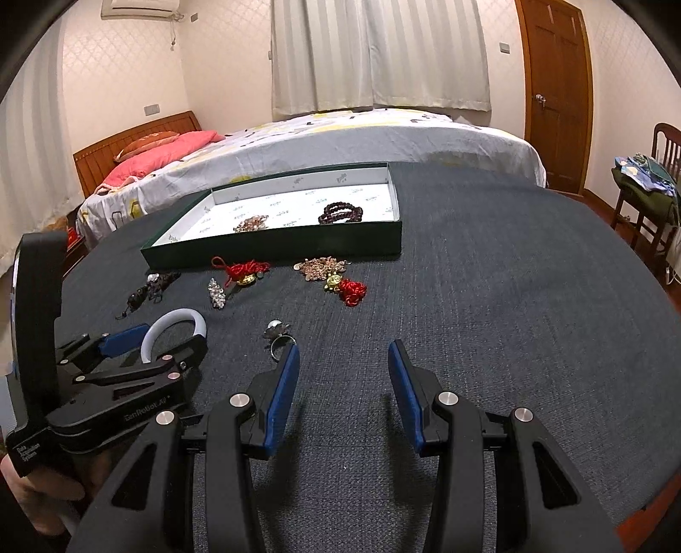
1. Checking: how far is point 524,198 from my camera right now?
[1] 3 in [2] 13 in [3] 6 in
[2] 13 in
2. Distance of point 195,109 relative to point 290,74?
[1] 65 in [2] 39 in
[2] 39 in
3. Along the viewing direction, how far away is point 290,74?
[1] 58 in [2] 90 in [3] 141 in
[1] 58 in
4. Do you think point 203,224 or point 461,400 is closer to the camera?
[1] point 203,224 [2] point 461,400
[2] point 461,400
5. Report the depth value at point 126,313.
[1] 9 in [2] 5 in [3] 15 in [4] 3 in
[1] 9 in
6. If I'm looking through this camera, how far away is point 195,109?
[1] 31 in [2] 68 in [3] 147 in
[2] 68 in
7. how far apart point 126,313 and point 310,308
[1] 5 in [2] 9 in
[2] 9 in
8. In three-dimensional space, how far apart are point 203,224 and point 524,198?
[1] 44 in [2] 94 in [3] 21 in
[3] 21 in
